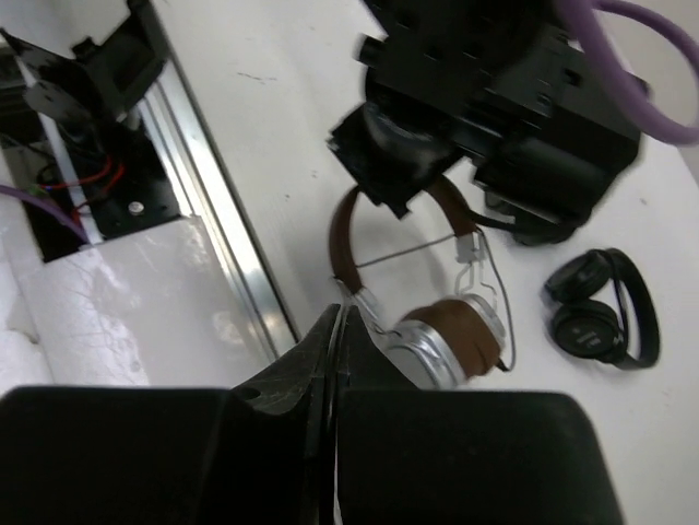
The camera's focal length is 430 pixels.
Question: Give me the range from the camera to the silver earcup at (431,352).
Answer: 324 mm.

Question: Distance, the point at (517,79) to the silver earcup at (431,352)?
Answer: 211 mm.

Question: Tell me the distance from the viewpoint to the point at (199,116).
Answer: 436 mm.

Question: Can you tell me whether the point at (666,258) or the point at (289,354) is closer to the camera?
Answer: The point at (289,354).

